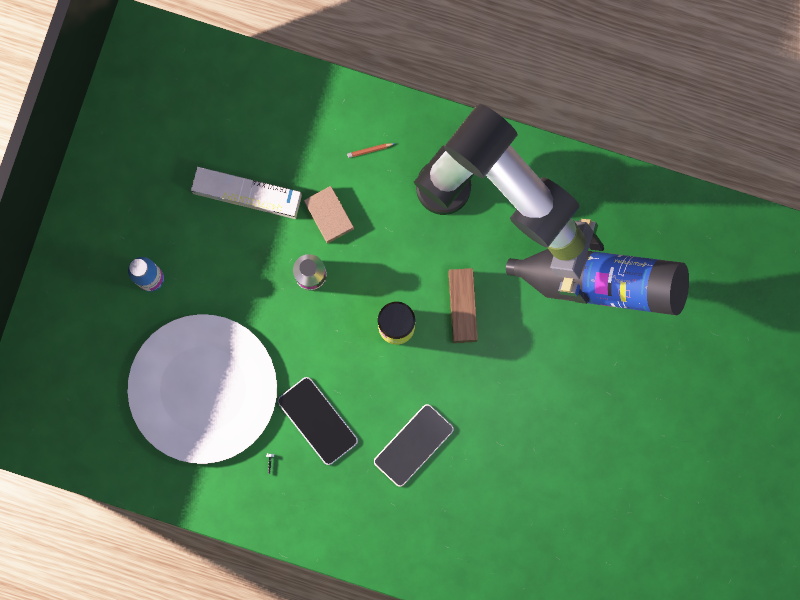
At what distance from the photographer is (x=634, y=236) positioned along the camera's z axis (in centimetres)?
339.6

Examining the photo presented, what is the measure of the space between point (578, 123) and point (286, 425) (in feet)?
3.714

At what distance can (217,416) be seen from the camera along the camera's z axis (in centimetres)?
335.9

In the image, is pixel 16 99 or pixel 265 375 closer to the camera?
pixel 265 375

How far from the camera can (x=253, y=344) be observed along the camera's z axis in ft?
11.030

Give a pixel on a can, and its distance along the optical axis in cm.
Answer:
[396, 322], 325.8 cm

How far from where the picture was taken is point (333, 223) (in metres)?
3.374

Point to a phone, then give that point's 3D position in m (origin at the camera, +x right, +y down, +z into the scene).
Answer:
(413, 445), at (0.024, 0.261, 3.348)

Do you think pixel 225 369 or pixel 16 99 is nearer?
pixel 225 369

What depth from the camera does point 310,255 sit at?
330.9cm

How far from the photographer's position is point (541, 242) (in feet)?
9.637

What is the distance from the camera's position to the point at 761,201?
3.402 m

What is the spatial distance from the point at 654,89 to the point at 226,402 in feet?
4.328

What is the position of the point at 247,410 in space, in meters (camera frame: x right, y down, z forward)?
(-0.274, 0.199, 3.356)

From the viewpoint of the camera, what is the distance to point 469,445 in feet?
11.011

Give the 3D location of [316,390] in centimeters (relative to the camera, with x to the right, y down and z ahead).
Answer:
(-15.0, 16.3, 335.9)

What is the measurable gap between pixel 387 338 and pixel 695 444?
23.16 inches

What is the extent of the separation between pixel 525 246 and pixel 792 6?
44.06 inches
